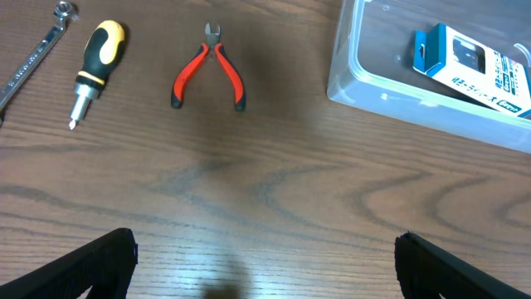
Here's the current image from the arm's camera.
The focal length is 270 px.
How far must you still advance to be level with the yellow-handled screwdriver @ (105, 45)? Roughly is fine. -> In the pointing direction, the distance still to close between the jaws and the yellow-handled screwdriver @ (105, 45) is 22 centimeters.
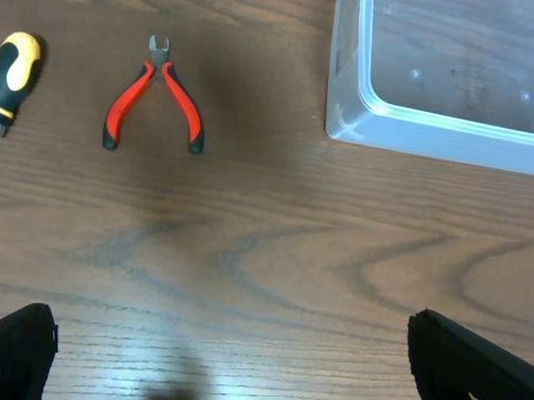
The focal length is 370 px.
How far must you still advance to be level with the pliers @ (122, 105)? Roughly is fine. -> In the pointing direction, the distance still to close between the jaws and the pliers @ (122, 105) is 23 centimeters.
